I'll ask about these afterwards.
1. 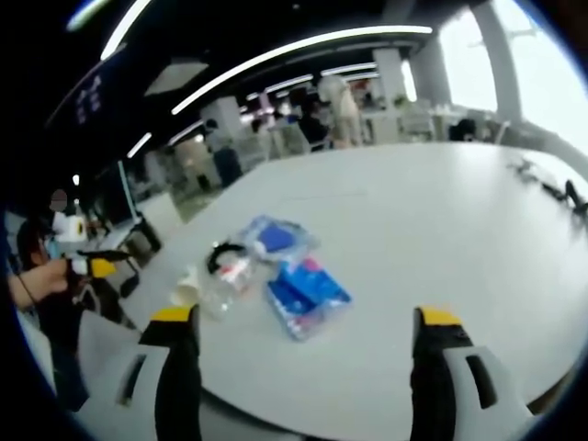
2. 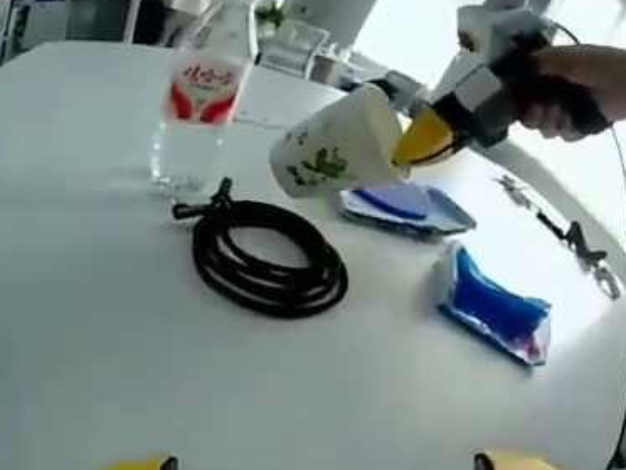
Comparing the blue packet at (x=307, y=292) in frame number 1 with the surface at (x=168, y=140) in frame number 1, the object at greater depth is the surface at (x=168, y=140) in frame number 1.
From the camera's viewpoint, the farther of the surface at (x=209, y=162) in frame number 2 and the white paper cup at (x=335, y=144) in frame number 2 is the surface at (x=209, y=162) in frame number 2.
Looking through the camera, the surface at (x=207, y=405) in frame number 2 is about fourteen centimetres away.
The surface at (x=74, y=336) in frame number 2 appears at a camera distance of fourteen centimetres.
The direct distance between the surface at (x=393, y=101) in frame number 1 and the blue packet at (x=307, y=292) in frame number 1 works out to three hundred eighty-six centimetres.
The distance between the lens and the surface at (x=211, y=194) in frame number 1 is three hundred eighty-nine centimetres.
